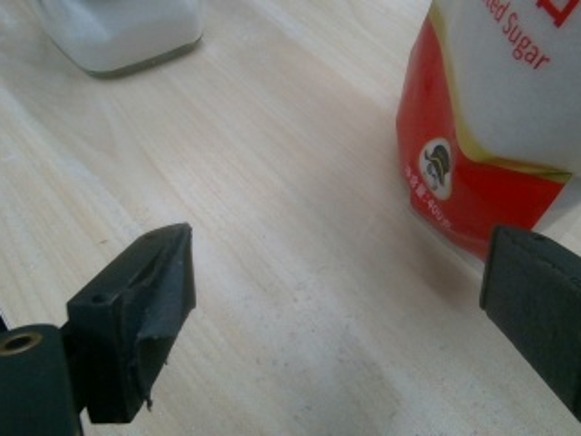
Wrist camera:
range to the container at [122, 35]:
193mm.
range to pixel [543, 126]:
100mm.
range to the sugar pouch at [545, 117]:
98mm.
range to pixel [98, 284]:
70mm.
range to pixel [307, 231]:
166mm.
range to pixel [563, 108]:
94mm.
